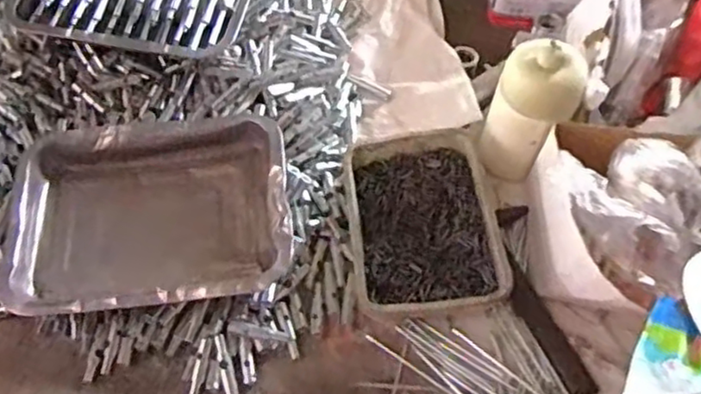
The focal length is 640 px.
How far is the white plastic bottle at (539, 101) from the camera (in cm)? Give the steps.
Edges: (557, 40), (507, 181)
Actual size ~ 13.4 cm
Apparent size = sqrt((557 - 507)**2 + (181 - 40)**2) = 150 px
Depth = focal length * actual size / apparent size = 640 * 13.4 / 150 = 57.2 cm
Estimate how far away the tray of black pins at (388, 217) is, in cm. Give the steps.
Edges: (436, 131), (436, 315)
Actual size ~ 16.6 cm
Apparent size = 315 - 131 = 184 px
Depth = focal length * actual size / apparent size = 640 * 16.6 / 184 = 57.7 cm
